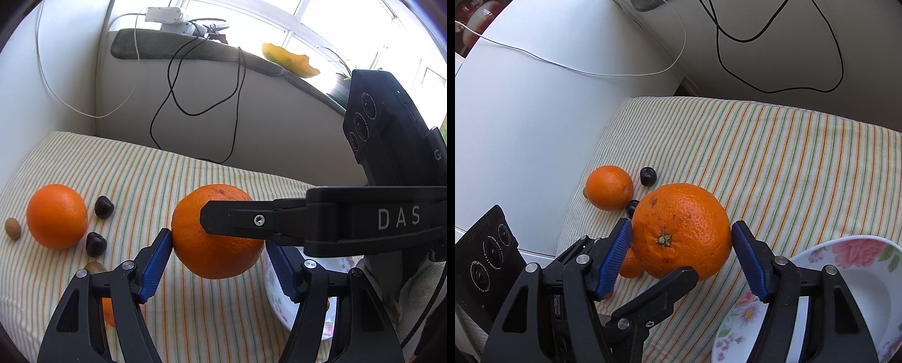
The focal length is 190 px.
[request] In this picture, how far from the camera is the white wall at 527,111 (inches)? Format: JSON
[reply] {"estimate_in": 9.9}
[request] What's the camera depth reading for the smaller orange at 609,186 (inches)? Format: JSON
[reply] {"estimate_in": 8.8}
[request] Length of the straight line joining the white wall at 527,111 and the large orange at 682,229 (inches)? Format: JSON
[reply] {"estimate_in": 14.4}
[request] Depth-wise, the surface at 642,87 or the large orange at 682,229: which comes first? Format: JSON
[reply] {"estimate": "large orange at 682,229"}
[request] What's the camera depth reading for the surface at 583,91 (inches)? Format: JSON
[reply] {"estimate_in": 12.7}
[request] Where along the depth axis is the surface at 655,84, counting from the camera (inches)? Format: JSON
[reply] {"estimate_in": 17.3}
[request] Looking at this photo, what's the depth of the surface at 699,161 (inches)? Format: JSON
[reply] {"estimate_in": 8.2}
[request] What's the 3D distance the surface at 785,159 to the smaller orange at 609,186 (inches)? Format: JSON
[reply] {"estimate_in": 7.9}
